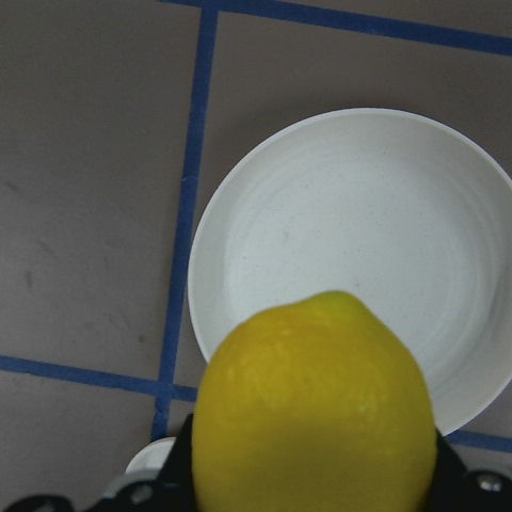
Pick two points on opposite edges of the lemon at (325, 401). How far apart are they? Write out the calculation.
Physical size ≈ 7.0 cm
Edges: (197, 401), (429, 401)
Size in pixels = 429 - 197 = 232 px
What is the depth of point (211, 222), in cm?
27.9
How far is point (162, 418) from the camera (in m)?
0.32
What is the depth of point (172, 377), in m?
0.32
